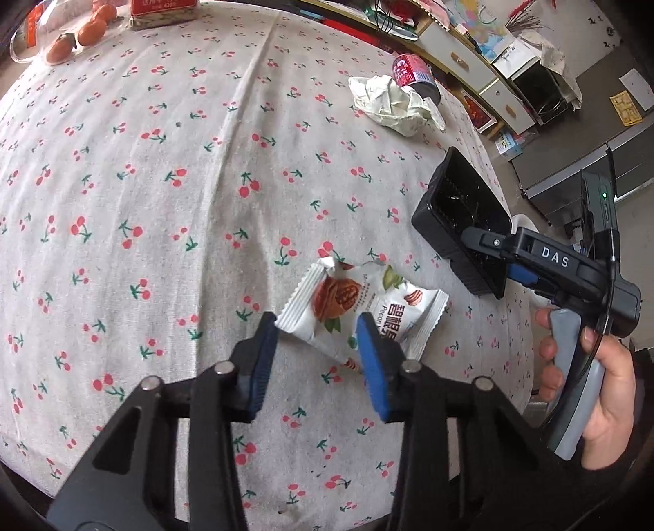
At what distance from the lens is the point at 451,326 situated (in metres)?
0.181

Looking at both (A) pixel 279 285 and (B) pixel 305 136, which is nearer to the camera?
(A) pixel 279 285

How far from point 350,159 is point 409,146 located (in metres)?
0.088

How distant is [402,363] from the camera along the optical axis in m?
0.078

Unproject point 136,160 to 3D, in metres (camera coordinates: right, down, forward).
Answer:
(-0.110, -0.059, 0.117)

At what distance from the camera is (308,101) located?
0.192 metres

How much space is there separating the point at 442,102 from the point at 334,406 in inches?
16.77

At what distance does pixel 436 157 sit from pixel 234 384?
284 mm

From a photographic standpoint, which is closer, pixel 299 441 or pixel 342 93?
pixel 299 441

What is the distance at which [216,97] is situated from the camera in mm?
151

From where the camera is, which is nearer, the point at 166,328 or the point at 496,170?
the point at 166,328

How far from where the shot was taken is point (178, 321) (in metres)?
0.106

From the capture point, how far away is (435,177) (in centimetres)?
18.8

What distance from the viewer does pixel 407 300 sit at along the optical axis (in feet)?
0.470

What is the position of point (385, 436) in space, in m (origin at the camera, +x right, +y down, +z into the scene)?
(0.046, 0.119, 0.131)

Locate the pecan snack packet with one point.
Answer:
[360, 310]

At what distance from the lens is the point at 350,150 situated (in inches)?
7.53

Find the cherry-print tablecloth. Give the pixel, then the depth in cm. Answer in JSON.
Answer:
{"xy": [164, 204], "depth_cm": 11.9}

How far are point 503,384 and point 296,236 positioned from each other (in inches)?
10.52
